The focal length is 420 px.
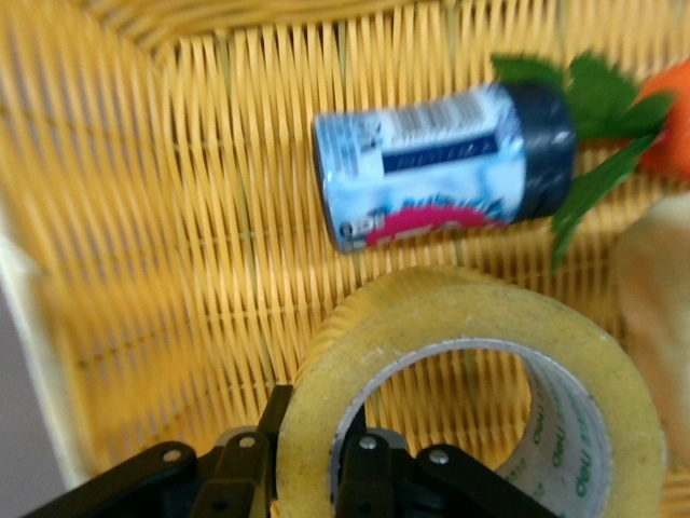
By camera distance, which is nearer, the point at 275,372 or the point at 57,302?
the point at 57,302

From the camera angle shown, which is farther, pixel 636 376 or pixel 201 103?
pixel 201 103

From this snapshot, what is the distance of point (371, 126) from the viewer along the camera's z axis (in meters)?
0.127

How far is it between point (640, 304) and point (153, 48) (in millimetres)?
203

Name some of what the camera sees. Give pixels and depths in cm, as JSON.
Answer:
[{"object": "small bottle", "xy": [442, 162], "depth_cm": 12.3}, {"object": "tape", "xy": [474, 368], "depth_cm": 18.3}]

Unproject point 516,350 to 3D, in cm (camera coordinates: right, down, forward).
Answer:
(4.5, 2.4, 11.1)

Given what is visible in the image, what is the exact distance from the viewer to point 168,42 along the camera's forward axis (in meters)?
0.154

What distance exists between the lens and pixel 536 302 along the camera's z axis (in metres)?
0.107

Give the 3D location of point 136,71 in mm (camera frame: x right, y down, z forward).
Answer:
(-77, -69, 152)

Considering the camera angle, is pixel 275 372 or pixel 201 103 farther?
pixel 275 372

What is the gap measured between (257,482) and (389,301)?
0.056 m

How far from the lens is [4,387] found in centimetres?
18.7

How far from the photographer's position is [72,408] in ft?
0.426

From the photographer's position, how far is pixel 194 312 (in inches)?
6.91

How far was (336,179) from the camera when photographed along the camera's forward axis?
0.408 ft

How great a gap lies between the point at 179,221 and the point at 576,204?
15.3 centimetres

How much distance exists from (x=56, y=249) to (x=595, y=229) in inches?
7.69

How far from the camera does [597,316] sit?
0.577 ft
